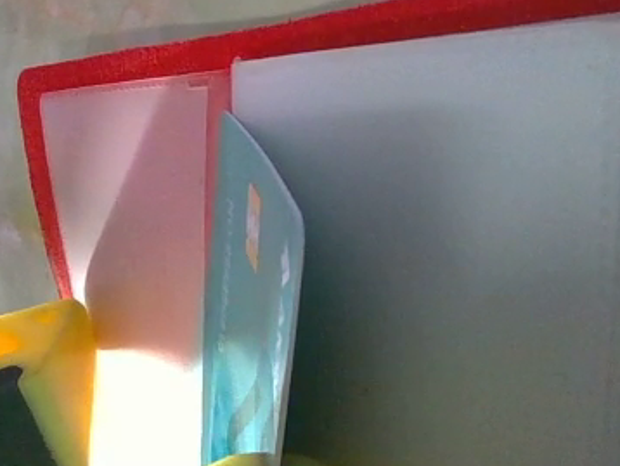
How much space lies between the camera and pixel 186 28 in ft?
0.417

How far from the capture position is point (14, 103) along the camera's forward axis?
191 millimetres

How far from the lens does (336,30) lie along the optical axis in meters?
0.100

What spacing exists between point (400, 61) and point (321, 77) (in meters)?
0.014

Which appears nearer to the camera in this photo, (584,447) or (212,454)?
(584,447)

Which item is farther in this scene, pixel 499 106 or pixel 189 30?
pixel 189 30

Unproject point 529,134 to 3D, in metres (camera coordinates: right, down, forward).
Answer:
(0.025, -0.011, 0.080)

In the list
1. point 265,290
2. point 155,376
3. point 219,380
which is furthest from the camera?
point 155,376

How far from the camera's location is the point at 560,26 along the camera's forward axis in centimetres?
7.6

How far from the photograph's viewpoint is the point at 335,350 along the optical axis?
10.3cm

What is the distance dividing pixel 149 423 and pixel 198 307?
1.42 inches

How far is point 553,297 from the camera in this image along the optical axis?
0.079 metres

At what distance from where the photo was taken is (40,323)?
0.461 ft

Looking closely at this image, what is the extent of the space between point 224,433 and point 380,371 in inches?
1.41

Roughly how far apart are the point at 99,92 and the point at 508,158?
10.3 centimetres

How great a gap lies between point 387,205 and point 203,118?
45 mm

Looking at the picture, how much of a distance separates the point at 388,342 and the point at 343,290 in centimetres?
1.0

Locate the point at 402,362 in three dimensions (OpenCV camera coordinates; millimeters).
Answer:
(13, 18, 95)

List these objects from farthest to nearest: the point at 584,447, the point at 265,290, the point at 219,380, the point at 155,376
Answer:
1. the point at 155,376
2. the point at 219,380
3. the point at 265,290
4. the point at 584,447

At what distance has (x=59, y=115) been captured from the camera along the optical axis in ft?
0.553

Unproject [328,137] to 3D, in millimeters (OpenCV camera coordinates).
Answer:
(3, -14, 101)

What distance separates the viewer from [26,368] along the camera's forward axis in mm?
123

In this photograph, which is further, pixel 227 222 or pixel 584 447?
pixel 227 222
